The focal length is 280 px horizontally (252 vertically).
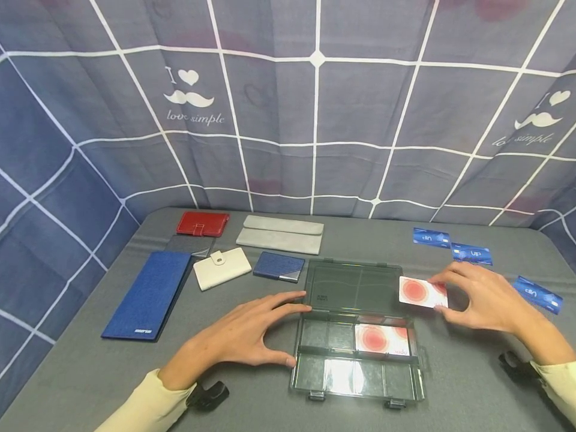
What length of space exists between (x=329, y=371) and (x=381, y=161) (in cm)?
44.0

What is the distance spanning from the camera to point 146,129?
22.83 inches

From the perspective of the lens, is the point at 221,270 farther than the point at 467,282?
Yes

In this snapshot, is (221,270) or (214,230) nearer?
(221,270)

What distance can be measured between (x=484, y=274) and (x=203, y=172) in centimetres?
61.3

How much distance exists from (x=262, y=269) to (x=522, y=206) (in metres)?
0.619

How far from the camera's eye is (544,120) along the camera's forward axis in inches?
17.17

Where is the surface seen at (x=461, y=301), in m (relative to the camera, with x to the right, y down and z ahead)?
(0.341, 0.186, 0.511)

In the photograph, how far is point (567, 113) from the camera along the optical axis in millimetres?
424

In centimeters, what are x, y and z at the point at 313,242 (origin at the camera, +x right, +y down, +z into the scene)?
(5.9, 6.7, 63.7)

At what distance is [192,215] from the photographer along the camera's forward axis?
2.295 ft

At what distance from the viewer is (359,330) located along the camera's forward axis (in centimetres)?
48.9

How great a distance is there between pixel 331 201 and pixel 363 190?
0.091 metres

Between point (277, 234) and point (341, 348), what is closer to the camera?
point (341, 348)

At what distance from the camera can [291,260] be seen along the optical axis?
602 millimetres

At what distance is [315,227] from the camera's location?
2.155 feet

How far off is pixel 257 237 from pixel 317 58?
1.356 ft

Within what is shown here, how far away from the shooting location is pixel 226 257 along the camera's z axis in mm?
610

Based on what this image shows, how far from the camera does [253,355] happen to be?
418 millimetres

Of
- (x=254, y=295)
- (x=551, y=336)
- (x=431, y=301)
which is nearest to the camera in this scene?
(x=551, y=336)

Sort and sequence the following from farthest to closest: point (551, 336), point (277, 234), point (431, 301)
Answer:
point (277, 234)
point (431, 301)
point (551, 336)

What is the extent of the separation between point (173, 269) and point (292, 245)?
0.807 ft

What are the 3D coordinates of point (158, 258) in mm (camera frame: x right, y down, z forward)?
(-264, 97, 603)
